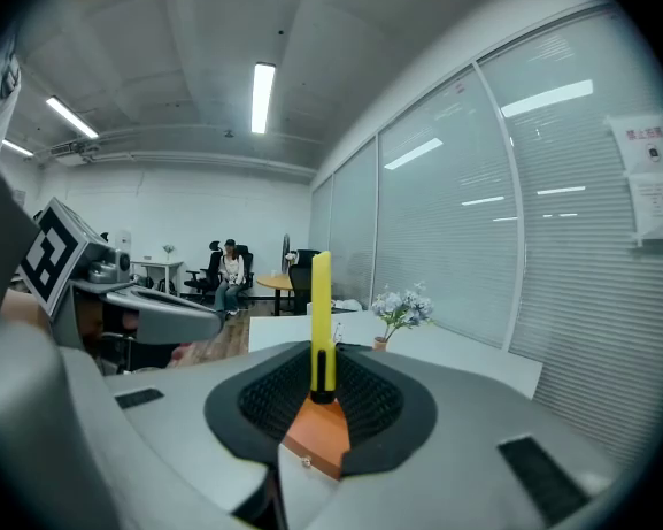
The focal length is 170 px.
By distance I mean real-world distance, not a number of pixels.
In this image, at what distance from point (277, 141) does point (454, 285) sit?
3.711 meters

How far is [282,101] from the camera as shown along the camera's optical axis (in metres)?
1.995

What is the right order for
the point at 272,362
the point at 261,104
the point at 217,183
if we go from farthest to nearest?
the point at 217,183
the point at 261,104
the point at 272,362

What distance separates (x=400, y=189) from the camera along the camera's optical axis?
1299mm

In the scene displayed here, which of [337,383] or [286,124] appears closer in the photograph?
[337,383]

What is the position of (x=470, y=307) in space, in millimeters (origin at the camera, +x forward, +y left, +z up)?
(796, -757, -239)

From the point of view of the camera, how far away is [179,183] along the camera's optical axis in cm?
258.7

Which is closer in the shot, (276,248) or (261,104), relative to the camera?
(261,104)

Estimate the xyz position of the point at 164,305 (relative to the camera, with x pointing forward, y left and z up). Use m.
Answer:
(0.105, 0.136, -0.036)

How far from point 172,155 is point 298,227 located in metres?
2.992

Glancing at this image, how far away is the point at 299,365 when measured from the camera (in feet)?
0.305

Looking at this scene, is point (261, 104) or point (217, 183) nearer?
point (261, 104)

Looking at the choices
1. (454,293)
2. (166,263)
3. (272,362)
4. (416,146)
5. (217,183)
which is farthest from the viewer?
(217,183)

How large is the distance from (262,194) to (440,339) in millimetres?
3722

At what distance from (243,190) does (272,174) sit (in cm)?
74.0

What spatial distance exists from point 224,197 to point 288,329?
3399mm

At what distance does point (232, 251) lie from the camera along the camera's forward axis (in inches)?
111.93

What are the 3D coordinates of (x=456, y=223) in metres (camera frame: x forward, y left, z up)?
(0.887, -0.745, 0.235)

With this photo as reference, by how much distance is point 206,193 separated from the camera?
284.5cm

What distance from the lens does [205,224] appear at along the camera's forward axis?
9.534ft

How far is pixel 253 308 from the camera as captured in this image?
10.047 feet

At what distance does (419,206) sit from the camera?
3.710 ft

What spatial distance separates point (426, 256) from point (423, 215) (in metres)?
0.291
